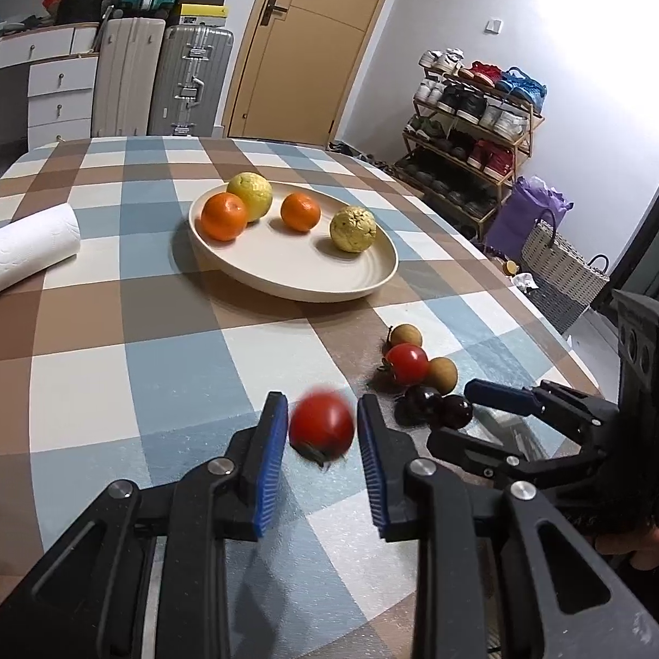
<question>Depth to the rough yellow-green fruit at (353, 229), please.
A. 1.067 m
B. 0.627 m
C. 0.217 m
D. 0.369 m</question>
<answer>D. 0.369 m</answer>
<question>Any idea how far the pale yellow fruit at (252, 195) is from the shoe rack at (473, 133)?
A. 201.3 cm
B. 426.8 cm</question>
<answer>A. 201.3 cm</answer>
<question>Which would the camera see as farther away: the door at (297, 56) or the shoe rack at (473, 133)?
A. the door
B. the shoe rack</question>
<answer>A. the door</answer>
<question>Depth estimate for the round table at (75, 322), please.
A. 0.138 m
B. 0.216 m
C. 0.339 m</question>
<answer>B. 0.216 m</answer>
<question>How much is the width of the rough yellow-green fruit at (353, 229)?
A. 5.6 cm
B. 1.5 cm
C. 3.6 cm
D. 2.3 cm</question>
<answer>A. 5.6 cm</answer>
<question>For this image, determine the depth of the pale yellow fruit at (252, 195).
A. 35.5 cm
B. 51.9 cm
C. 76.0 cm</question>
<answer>A. 35.5 cm</answer>
